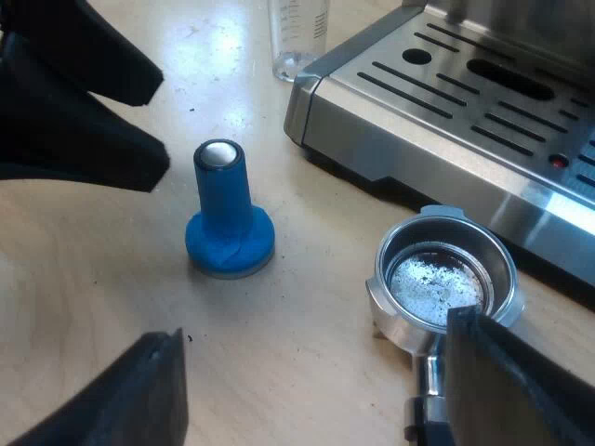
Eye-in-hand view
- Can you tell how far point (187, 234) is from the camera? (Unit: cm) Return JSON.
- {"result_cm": 31.7}
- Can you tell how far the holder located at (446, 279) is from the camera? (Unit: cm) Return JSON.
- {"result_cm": 26.0}
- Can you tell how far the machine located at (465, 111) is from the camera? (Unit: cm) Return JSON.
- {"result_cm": 32.6}
